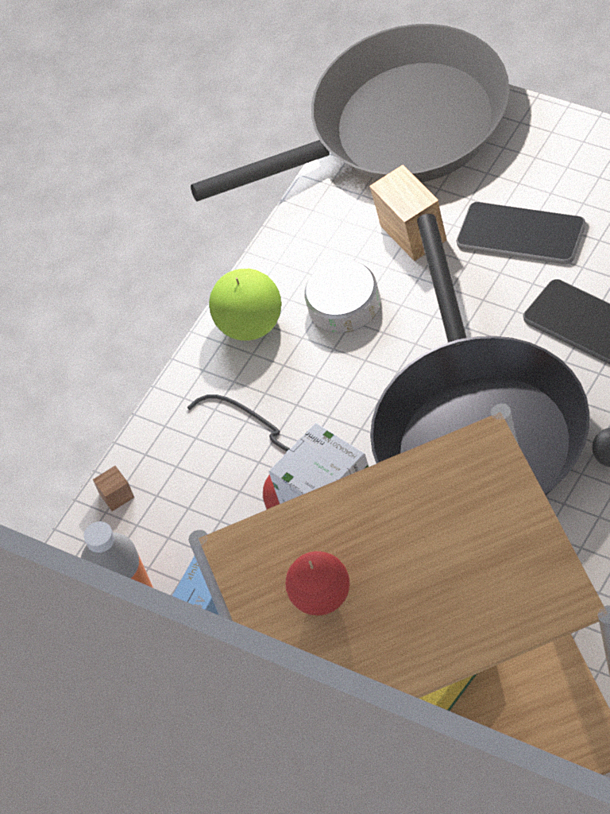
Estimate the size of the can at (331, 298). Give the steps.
Physical size ≈ 8.4 cm
Edge pixels: (306, 306), (377, 286)
Apparent size = √((377 − 306)² + (306 − 286)²) = 74 px
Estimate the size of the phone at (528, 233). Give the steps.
Physical size ≈ 14.3 cm
Edge pixels: (461, 224), (580, 241)
Apparent size = √((580 − 461)² + (241 − 224)²) = 120 px
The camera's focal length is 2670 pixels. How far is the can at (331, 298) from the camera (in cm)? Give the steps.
Depth = focal length × physical size ÷ apparent size = 2670 × 8.4 ÷ 74 = 303.1 cm
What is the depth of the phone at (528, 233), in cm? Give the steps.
Depth = focal length × physical size ÷ apparent size = 2670 × 14.3 ÷ 120 = 318.2 cm
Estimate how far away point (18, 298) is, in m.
4.247
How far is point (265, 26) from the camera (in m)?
4.495
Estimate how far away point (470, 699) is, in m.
2.745
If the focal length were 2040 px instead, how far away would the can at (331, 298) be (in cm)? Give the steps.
Depth = focal length × physical size ÷ apparent size = 2040 × 8.4 ÷ 74 = 231.6 cm
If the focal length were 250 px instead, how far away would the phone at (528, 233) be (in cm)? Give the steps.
Depth = focal length × physical size ÷ apparent size = 250 × 14.3 ÷ 120 = 29.8 cm
